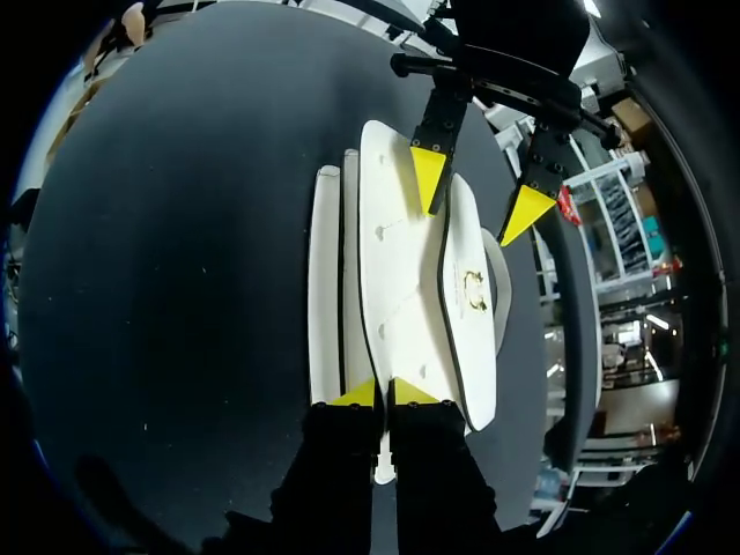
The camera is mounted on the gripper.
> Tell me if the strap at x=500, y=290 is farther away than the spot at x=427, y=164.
yep
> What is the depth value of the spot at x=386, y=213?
approximately 0.119 m
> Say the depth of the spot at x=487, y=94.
approximately 0.104 m
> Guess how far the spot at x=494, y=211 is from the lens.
approximately 0.337 m
